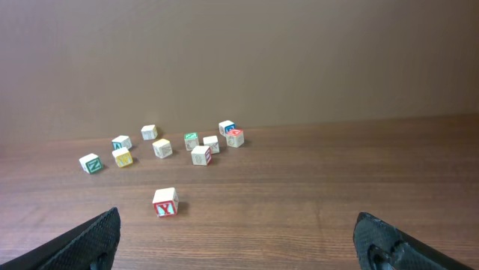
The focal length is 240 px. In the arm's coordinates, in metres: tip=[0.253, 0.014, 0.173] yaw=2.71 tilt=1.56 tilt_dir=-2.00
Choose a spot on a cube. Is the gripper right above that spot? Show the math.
Cube: pixel (165, 199)
Spot straight below the gripper: below the picture
Offset right in the picture ≈ -0.127 m
Offset up in the picture ≈ 0.218 m
Picture right, in the arm's axes = (cos(yaw), sin(yaw)) = (cos(2.71), sin(2.71)) = (-0.908, 0.418)
Picture up, in the arm's axes = (-sin(yaw), cos(yaw)) = (-0.418, -0.908)
Move = offset right × picture right + offset up × picture up = -0.127 × (-0.908, 0.418) + 0.218 × (-0.418, -0.908) = (0.024, -0.251) m
Goal = tip + move = (0.253, 0.014) + (0.024, -0.251) = (0.277, -0.237) m
Length of the move = √(0.024² + (-0.251)²) = 0.252 m
Lined up (within 0.02 m)? 0.252 ≥ 0.02, so no
